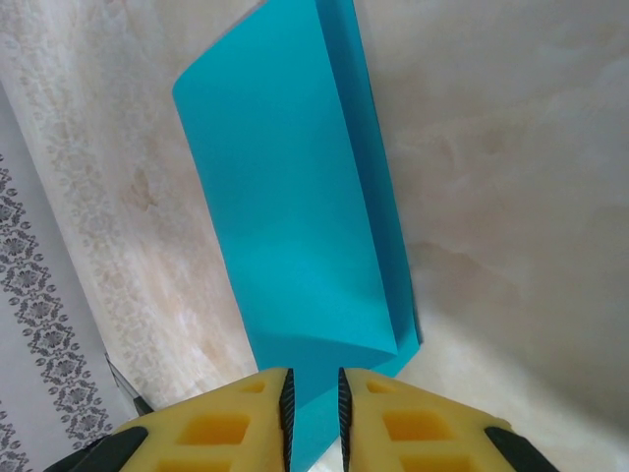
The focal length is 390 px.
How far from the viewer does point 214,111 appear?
0.470 feet

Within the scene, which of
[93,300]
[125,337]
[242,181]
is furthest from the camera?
[93,300]

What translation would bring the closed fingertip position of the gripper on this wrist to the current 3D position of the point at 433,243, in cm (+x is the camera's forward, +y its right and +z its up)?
(0.3, 2.9, 3.5)

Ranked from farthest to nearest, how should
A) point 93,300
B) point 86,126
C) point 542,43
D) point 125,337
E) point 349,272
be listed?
1. point 93,300
2. point 125,337
3. point 86,126
4. point 349,272
5. point 542,43

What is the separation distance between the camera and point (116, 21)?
0.198m

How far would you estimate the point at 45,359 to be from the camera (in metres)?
0.684

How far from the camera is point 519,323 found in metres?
0.086

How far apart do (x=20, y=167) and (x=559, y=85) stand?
2.661 feet

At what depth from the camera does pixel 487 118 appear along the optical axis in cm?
7.7

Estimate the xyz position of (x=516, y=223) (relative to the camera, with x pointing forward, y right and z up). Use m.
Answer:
(0.080, 0.042, 0.003)

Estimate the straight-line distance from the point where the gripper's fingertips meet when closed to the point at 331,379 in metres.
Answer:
0.055

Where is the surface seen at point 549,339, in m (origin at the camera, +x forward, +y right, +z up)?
(0.082, 0.051, -0.021)

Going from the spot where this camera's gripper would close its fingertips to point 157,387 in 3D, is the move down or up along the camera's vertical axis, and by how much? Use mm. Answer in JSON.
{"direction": "down", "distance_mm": 136}

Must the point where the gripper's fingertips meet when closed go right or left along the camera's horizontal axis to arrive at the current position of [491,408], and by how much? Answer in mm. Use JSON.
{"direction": "right", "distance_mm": 45}

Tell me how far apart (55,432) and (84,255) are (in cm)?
39.1

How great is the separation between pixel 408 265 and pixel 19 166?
2.548 ft

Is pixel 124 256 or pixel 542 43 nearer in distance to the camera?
pixel 542 43

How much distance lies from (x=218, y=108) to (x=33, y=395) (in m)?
0.775

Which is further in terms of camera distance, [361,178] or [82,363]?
[82,363]

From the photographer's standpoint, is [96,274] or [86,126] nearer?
[86,126]

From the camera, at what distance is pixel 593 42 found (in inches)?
2.42

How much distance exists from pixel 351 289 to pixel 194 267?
13.8 centimetres

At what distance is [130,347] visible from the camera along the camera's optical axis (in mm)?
496

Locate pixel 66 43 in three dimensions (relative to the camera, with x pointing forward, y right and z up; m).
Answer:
(0.279, -0.182, 0.144)

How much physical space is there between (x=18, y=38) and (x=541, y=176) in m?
0.522

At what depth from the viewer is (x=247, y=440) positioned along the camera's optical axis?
0.060m

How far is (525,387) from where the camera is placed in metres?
0.090
